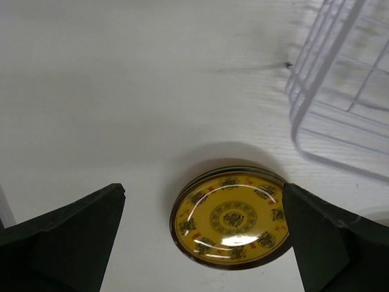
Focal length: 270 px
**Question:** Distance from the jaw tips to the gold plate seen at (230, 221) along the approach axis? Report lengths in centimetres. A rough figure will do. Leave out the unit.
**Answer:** 6

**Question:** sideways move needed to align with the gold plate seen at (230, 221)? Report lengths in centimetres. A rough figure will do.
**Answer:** right: 3

